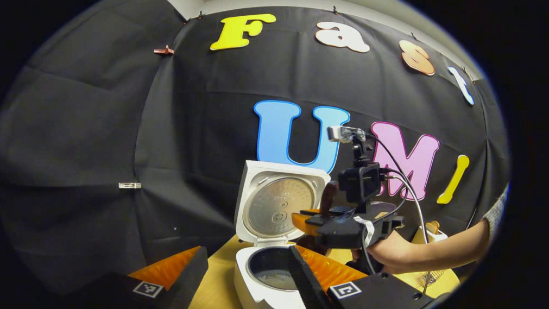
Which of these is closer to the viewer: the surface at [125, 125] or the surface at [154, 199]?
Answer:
That would be the surface at [125, 125].
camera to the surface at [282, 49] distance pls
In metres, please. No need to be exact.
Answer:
0.59 m, roughly.
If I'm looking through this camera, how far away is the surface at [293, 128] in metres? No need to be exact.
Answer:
The depth is 0.60 m.
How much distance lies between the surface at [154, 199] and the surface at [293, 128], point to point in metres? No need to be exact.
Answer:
Approximately 0.64 m.
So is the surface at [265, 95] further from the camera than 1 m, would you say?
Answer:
No.
